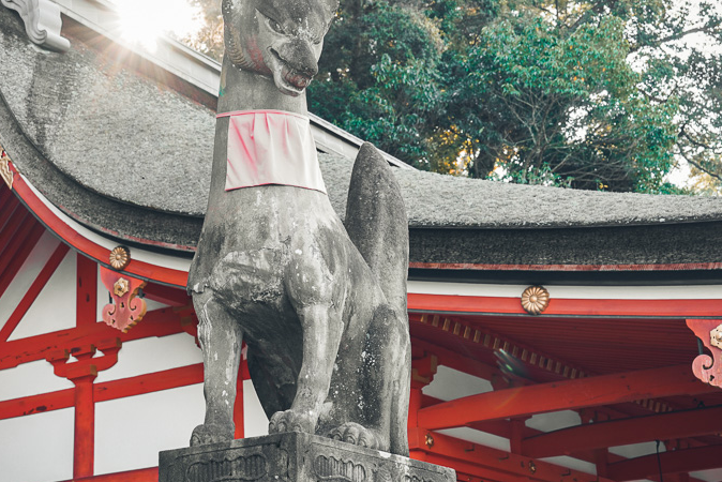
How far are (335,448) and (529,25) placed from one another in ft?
57.6

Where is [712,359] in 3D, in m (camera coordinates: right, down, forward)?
(1.70, 0.57, 5.13)

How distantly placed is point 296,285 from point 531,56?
15618mm

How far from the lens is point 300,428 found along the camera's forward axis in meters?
3.27

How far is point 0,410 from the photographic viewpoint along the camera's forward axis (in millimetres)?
8355

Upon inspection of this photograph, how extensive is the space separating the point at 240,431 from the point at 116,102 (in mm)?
2731

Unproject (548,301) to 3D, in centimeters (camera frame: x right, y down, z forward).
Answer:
(97, 31, 545)

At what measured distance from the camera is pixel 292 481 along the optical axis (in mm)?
3164

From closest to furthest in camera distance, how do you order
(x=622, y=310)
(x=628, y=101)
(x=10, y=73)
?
(x=622, y=310) → (x=10, y=73) → (x=628, y=101)

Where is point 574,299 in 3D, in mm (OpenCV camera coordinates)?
(1103, 300, 5434)

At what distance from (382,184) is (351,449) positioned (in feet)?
3.73

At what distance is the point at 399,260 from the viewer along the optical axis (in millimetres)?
4027

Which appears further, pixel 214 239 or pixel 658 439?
pixel 658 439

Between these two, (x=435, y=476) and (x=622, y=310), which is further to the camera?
(x=622, y=310)

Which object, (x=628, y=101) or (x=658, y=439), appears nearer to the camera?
(x=658, y=439)

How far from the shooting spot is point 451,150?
2005cm

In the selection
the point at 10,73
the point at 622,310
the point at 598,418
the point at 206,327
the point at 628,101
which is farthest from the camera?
the point at 628,101

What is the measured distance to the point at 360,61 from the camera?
19257mm

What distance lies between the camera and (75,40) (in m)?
8.61

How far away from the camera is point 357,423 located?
3613 millimetres

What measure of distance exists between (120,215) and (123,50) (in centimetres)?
314

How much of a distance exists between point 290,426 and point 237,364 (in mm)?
398

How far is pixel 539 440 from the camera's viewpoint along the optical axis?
8.17m
